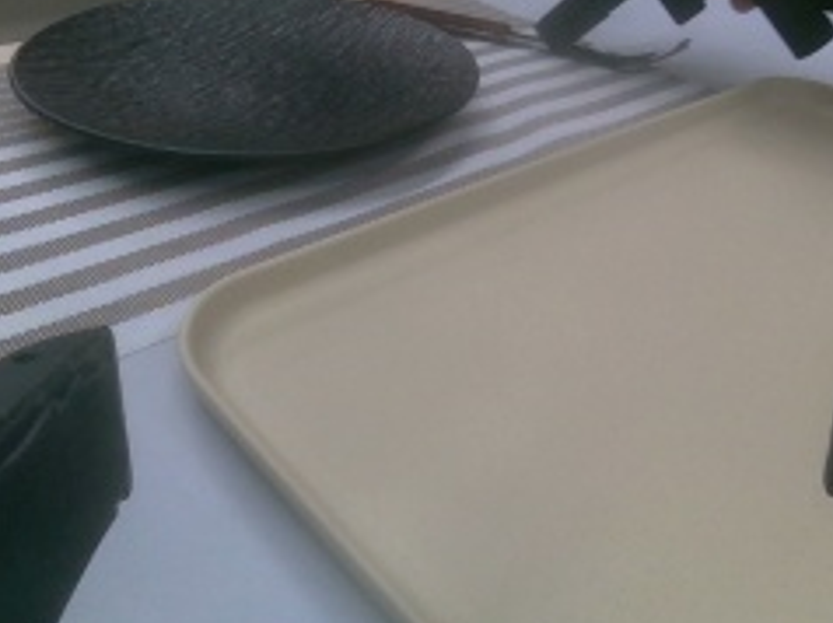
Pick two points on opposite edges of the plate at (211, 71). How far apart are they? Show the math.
Real span ≈ 20.5 cm
Edges: (12, 73), (477, 73)
Span in pixels = 477 - 12 = 465 px
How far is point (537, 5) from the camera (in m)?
0.535
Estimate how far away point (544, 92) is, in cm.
40.2
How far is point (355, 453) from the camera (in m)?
0.193
